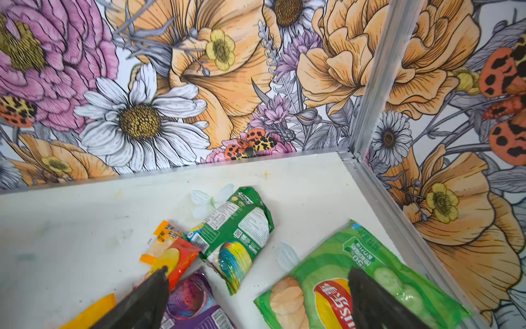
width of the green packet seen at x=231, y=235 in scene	13.1 centimetres.
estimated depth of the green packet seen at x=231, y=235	32.1 centimetres.
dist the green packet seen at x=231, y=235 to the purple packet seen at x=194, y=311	10.9 centimetres.
